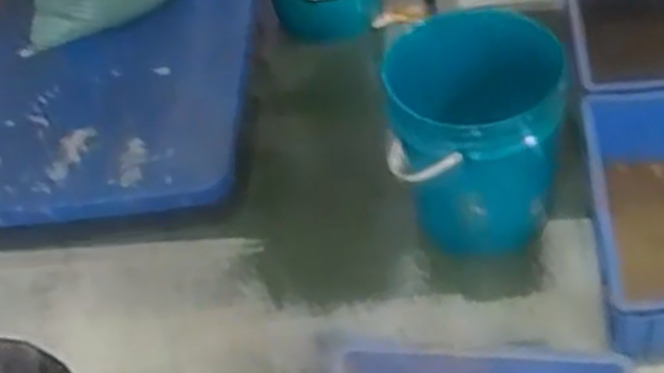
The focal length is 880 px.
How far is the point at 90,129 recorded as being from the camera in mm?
1703

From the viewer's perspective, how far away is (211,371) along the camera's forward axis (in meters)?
1.53

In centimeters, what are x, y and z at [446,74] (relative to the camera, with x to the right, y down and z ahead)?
(18.2, -17.8, 138.4)

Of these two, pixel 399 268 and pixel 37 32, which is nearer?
pixel 399 268

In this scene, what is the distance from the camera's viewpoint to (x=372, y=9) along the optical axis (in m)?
2.14

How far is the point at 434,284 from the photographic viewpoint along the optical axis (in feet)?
5.21

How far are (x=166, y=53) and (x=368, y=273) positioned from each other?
1.951 ft

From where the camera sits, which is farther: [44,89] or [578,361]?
[44,89]

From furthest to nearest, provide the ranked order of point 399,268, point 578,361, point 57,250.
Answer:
point 57,250, point 399,268, point 578,361

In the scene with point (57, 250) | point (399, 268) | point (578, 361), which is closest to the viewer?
point (578, 361)

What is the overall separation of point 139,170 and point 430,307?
0.56 meters

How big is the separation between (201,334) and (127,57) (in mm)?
575

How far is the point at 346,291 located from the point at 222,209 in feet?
1.19

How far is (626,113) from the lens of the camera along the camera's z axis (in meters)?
1.63

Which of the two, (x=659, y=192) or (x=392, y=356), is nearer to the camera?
(x=392, y=356)

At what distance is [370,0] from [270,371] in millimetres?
990

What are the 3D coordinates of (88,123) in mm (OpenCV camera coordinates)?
(-438, -118, 1709)

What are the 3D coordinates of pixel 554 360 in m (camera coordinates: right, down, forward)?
(0.303, 0.238, 1.187)

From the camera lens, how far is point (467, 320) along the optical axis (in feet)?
4.95

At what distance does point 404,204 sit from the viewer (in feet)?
5.56

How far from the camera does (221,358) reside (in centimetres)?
154.7

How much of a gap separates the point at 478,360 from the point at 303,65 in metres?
0.92

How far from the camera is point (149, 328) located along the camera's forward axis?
62.18 inches
